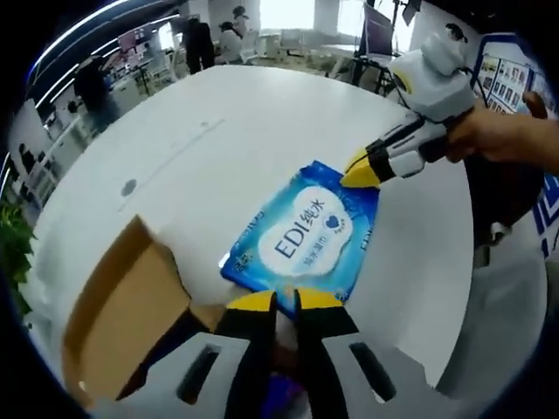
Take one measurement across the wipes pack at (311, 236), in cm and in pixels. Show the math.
Real size ≈ 11.6 cm
Endpoints: (262, 207), (360, 266)
Size in pixels = √((360 − 262)² + (266 − 207)²) = 114 px
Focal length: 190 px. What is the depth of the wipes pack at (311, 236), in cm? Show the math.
Distance = focal length × real size / size in pixels = 190 × 11.6 / 114 = 19.3 cm
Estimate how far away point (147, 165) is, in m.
0.287
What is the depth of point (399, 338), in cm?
14.2
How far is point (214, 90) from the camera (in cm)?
47.9
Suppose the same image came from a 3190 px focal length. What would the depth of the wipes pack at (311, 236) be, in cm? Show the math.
Distance = focal length × real size / size in pixels = 3190 × 11.6 / 114 = 324.6 cm
